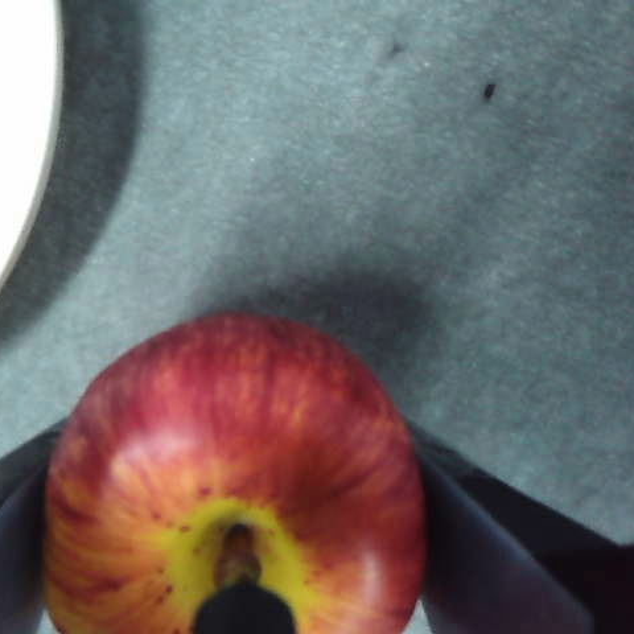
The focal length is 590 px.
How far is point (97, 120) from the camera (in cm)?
15.6
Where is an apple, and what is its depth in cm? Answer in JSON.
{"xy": [238, 452], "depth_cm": 8.6}
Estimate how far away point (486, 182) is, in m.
0.14
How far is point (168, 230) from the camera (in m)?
0.15
